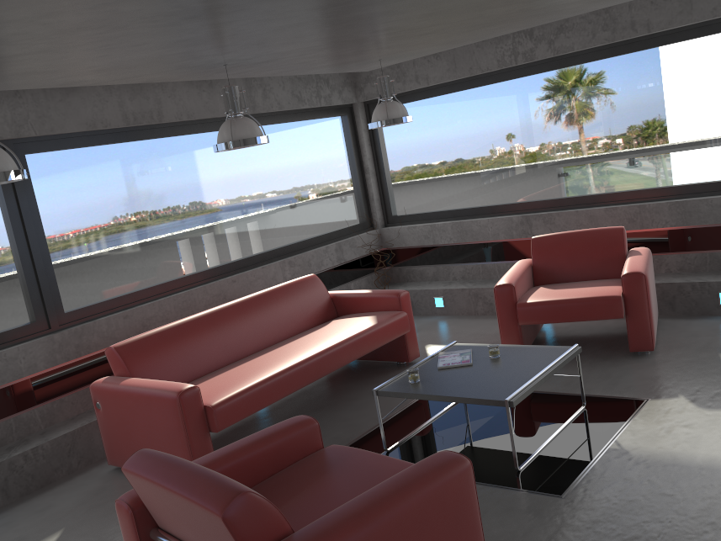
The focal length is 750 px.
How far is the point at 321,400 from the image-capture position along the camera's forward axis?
6.03 metres

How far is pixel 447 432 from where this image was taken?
4937 mm

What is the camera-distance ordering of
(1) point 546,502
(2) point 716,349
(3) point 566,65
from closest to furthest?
(1) point 546,502
(2) point 716,349
(3) point 566,65

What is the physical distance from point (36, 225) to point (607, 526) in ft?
14.8

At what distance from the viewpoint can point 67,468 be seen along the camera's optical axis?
17.6 feet

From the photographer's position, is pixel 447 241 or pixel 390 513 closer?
pixel 390 513

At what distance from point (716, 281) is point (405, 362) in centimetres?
272

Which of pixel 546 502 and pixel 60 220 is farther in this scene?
pixel 60 220

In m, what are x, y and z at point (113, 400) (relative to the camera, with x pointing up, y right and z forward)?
(-0.88, -1.68, 5.03)

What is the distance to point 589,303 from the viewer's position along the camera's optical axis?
18.8ft

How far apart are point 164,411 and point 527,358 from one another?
2.34 metres

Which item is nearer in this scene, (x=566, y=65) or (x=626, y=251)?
(x=626, y=251)

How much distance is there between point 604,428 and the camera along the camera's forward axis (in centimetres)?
458

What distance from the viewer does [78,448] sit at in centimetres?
544

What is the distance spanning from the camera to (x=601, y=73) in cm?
715

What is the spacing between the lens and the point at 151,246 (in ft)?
21.6

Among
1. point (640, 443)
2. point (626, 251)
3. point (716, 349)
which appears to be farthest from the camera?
point (626, 251)

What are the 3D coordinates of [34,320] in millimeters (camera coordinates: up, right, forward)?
(-381, -2506, 5675)

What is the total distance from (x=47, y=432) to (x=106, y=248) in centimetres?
159

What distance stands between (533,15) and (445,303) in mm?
3476

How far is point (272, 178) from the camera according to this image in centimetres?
777

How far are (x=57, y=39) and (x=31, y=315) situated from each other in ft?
9.70

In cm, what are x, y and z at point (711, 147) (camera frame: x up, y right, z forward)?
(109, 312, 672)
